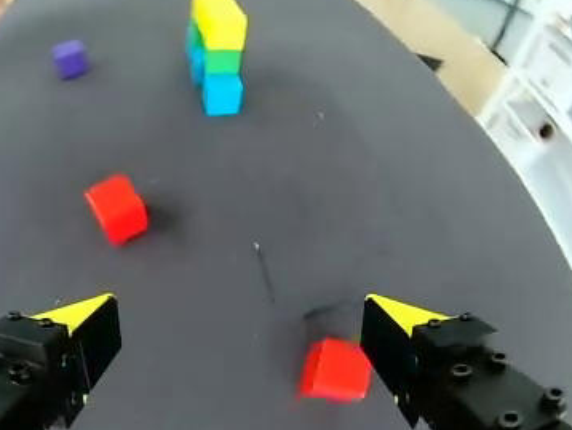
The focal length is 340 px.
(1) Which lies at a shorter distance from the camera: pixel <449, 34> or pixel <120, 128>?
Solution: The closer one is pixel <120, 128>.
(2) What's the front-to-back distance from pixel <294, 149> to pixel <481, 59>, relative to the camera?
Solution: Depth difference is 2.167 m.
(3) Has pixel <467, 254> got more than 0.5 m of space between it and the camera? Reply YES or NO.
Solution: NO.
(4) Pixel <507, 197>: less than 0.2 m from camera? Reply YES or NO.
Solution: NO.
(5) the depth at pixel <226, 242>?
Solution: Approximately 0.227 m.
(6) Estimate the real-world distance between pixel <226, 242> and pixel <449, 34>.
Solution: The distance is about 3.355 m.
